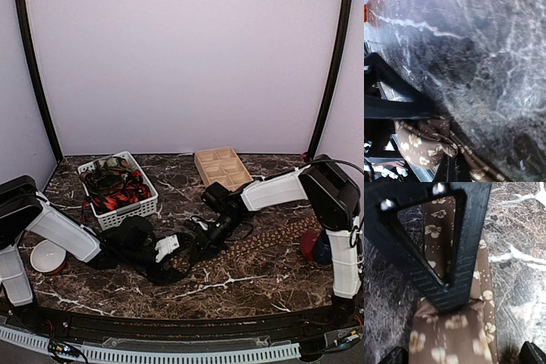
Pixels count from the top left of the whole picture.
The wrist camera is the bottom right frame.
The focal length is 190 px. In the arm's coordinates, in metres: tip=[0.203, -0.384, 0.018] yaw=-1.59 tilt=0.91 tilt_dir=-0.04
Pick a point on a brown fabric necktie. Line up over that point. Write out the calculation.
Brown fabric necktie: pixel (454, 353)
Spot straight below the gripper: (465, 355)
Error right in the image: about -0.006 m
Error up in the image: about 0.002 m
Image right, in the arm's axes = (cos(yaw), sin(yaw)) = (cos(-1.59), sin(-1.59)) = (-0.019, -1.000)
Image up, in the arm's axes = (-sin(yaw), cos(yaw)) = (1.000, -0.019)
Move = error right * image right + error up * image up = -0.006 * (-0.019, -1.000) + 0.002 * (1.000, -0.019) = (0.002, 0.006) m
Goal = tip + move = (0.203, -0.384) + (0.002, 0.006) = (0.205, -0.378) m
Distance to move = sqrt(0.002^2 + 0.006^2) = 0.006 m
Lined up before moving (within 0.02 m)? 0.006 < 0.02, so yes
